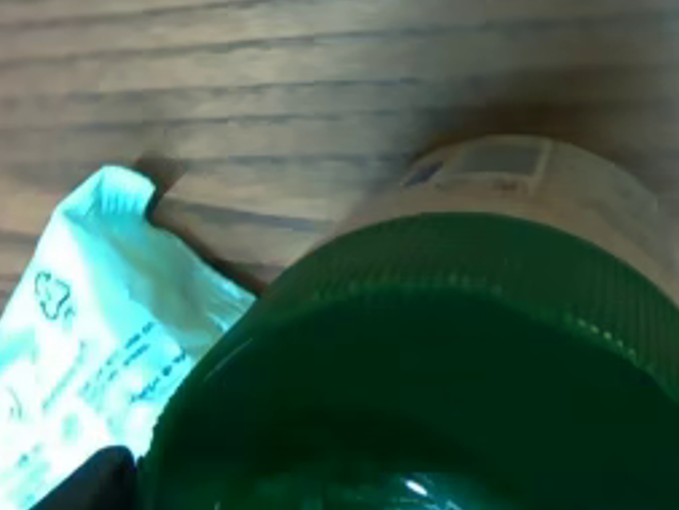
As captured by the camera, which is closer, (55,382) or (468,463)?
(468,463)

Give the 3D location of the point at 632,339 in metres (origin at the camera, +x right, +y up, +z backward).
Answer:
(0.027, -0.008, -0.078)

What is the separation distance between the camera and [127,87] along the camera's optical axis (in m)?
0.18

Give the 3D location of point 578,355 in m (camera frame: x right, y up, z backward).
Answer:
(0.021, -0.009, -0.077)

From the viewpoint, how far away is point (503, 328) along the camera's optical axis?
0.08 meters

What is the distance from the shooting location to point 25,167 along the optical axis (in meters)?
0.19

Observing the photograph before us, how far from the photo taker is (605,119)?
0.503 feet

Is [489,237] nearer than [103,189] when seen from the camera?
Yes

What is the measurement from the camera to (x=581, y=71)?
152 millimetres

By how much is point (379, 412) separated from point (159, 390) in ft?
0.29

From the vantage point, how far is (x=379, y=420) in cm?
8.1

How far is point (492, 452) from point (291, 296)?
0.078 ft

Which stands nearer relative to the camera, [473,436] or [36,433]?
[473,436]

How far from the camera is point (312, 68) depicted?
167mm

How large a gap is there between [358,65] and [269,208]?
34 mm

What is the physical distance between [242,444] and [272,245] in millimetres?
97

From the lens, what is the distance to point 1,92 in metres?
0.19

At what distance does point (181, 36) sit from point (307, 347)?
10.8 cm

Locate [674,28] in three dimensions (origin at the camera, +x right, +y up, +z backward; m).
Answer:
(0.060, 0.040, -0.145)

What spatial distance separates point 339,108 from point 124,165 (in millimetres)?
47

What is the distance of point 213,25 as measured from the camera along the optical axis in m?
0.17
